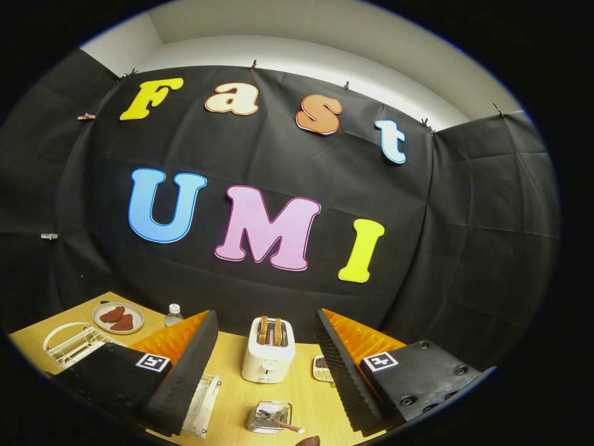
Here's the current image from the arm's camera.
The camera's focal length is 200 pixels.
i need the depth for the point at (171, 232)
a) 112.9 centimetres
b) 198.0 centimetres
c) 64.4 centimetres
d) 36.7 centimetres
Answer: c) 64.4 centimetres
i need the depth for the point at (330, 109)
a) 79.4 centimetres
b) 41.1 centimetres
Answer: a) 79.4 centimetres
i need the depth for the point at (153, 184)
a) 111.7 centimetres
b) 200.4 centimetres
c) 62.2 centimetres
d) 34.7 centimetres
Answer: c) 62.2 centimetres
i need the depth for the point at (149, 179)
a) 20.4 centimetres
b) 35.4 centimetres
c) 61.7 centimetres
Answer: c) 61.7 centimetres
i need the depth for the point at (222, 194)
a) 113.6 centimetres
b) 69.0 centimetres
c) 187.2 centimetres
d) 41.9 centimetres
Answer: b) 69.0 centimetres
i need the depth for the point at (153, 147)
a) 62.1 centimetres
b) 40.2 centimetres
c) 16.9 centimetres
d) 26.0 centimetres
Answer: a) 62.1 centimetres
